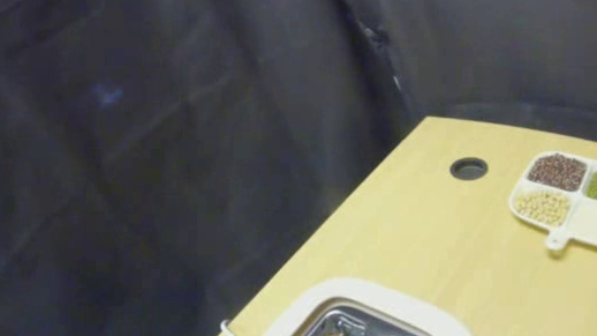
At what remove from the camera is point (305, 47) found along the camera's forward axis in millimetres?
753

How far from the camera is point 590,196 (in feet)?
1.176

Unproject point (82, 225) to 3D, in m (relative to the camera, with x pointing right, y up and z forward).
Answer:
(-0.374, -0.088, 0.575)

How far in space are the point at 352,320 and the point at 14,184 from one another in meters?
0.599

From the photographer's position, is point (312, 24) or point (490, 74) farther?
point (312, 24)

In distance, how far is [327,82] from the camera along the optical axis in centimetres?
78.4

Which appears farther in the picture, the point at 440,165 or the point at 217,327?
the point at 217,327

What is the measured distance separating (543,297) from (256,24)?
706 millimetres

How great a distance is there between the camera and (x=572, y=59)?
0.506 m

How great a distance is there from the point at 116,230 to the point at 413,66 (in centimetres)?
68.1

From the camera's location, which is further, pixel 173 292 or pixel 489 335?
pixel 173 292

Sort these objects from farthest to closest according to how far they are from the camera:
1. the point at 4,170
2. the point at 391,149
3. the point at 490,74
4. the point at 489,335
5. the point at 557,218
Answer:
1. the point at 391,149
2. the point at 490,74
3. the point at 4,170
4. the point at 557,218
5. the point at 489,335

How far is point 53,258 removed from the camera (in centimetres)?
54.5

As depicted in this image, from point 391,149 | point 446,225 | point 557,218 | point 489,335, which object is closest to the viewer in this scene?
point 489,335

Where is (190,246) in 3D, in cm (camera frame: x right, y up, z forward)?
(-20.8, -16.3, 69.1)

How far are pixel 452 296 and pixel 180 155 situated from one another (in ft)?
1.734

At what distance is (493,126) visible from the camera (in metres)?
0.592

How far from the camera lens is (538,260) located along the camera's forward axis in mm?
328

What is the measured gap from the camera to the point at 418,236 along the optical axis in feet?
1.410

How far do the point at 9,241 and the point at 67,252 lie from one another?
4.49 inches

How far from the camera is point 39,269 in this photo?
530 mm

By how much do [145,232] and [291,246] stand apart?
31.8cm

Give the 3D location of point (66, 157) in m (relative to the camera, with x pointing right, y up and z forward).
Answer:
(-0.386, 0.049, 0.557)
